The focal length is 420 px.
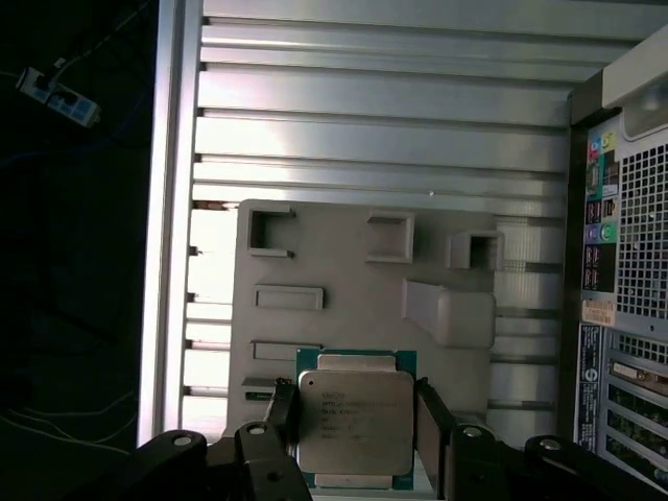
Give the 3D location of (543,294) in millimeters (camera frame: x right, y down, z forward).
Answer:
(182, 31, 353)

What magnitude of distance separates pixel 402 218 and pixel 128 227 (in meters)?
1.093

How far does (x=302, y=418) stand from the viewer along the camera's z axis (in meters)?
0.149

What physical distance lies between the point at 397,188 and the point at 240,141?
140mm

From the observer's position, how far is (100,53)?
1201mm

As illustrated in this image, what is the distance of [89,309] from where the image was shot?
3.910 feet

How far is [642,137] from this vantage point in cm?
27.7

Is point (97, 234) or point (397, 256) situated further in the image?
point (97, 234)

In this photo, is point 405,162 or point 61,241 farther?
point 61,241

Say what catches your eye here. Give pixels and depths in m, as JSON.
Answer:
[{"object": "cpu", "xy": [351, 423], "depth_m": 0.149}, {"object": "grey fixture plate", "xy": [344, 276], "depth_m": 0.345}]

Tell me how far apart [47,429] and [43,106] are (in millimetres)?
945

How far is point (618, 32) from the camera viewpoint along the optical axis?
35.4cm

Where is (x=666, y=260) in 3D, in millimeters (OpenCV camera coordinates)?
(208, 1, 254)

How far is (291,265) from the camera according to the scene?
34.5 cm

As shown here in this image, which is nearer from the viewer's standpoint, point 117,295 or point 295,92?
point 295,92

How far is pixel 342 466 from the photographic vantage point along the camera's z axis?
0.149 meters

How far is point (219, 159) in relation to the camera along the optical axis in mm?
355

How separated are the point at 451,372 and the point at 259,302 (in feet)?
0.560
